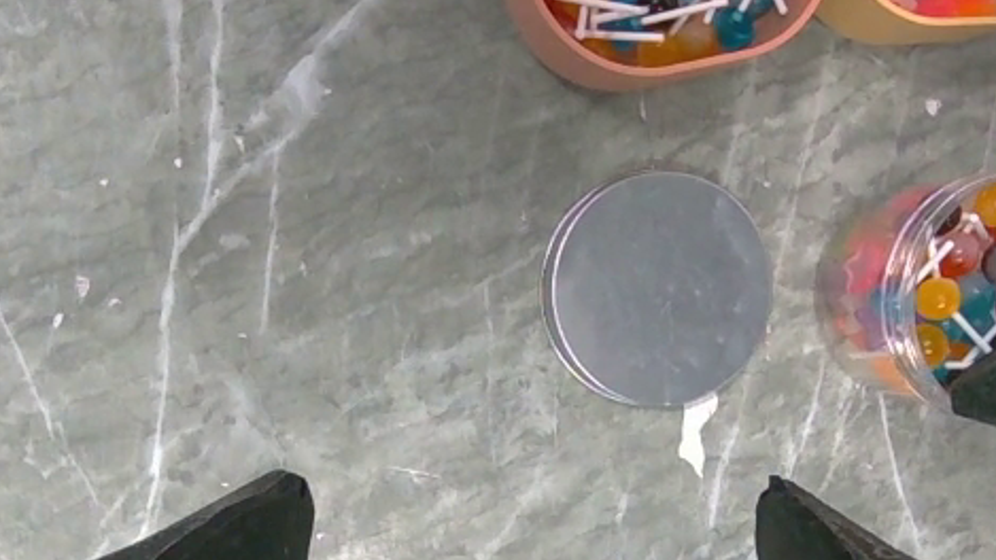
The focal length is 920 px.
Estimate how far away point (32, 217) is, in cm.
28.2
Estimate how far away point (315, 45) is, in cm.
29.5
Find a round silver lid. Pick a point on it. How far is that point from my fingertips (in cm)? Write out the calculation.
Where the fingertips would meet: at (529, 491), depth: about 14.9 cm
Round silver lid: at (653, 259), depth: about 32.2 cm
Ahead = object depth - fingertip depth = 32.2 - 14.9 = 17.3 cm
Right of the fingertips: about 3.6 cm
Down from the fingertips: about -6.1 cm
Straight-line distance = sqrt(ahead^2 + right^2 + down^2) = sqrt(17.3^2 + 3.6^2 + (-6.1)^2) = 18.7 cm
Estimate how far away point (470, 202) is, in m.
0.31
